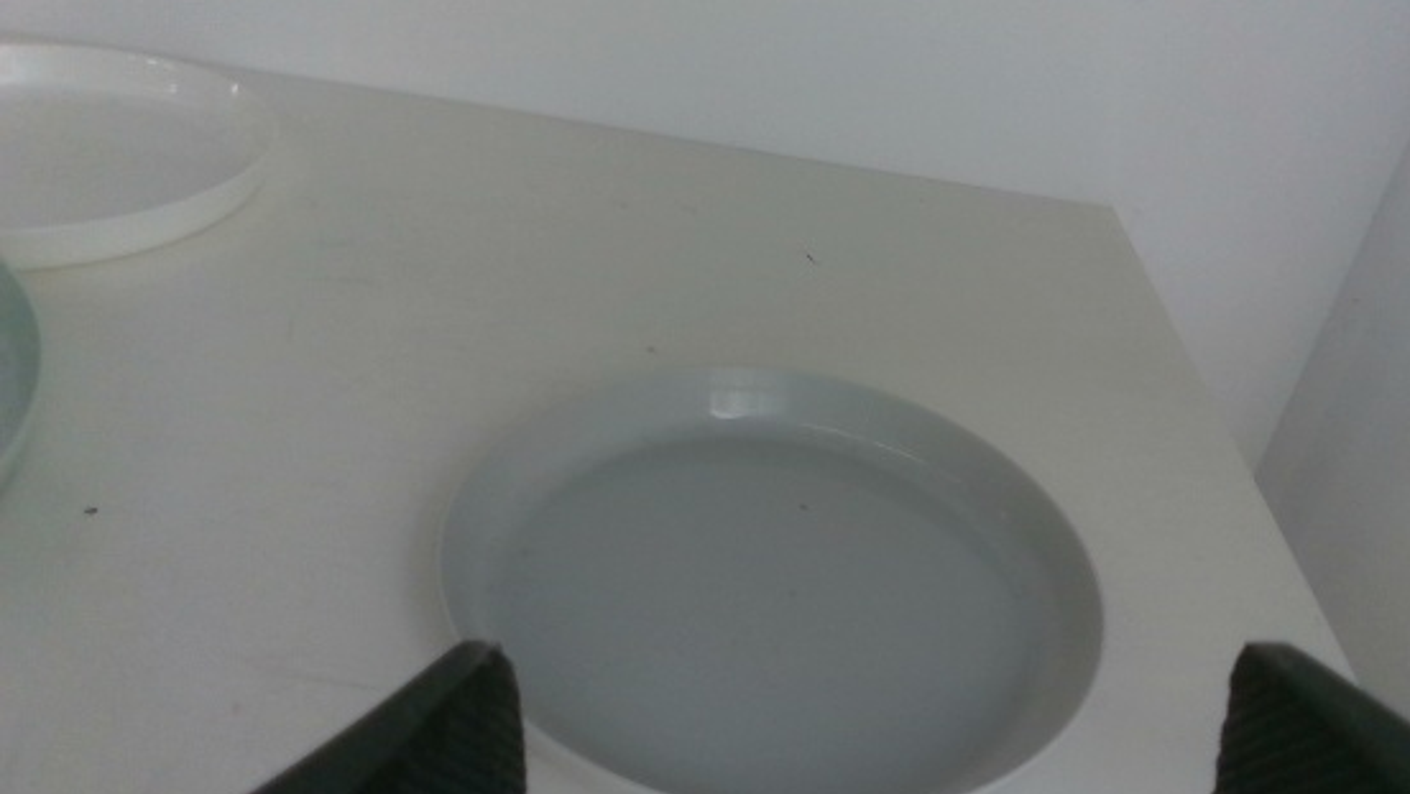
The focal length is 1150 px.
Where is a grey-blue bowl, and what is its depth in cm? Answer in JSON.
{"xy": [765, 588], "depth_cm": 34.1}
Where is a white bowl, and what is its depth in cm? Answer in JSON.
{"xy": [106, 141], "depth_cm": 50.9}
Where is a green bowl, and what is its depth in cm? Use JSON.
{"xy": [11, 358], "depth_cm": 36.9}
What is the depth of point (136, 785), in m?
0.26
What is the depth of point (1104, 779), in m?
0.30
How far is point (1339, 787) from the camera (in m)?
0.10
